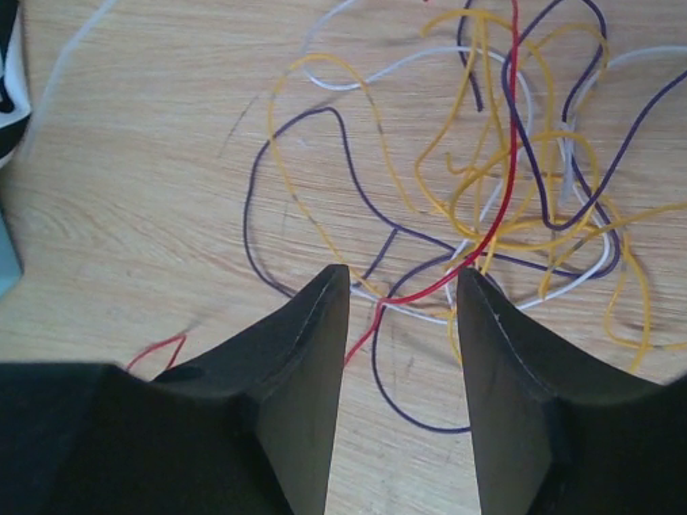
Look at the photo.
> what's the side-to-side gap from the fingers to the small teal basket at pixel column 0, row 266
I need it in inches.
left by 11.1 in
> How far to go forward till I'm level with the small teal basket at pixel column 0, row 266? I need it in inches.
approximately 4.9 in
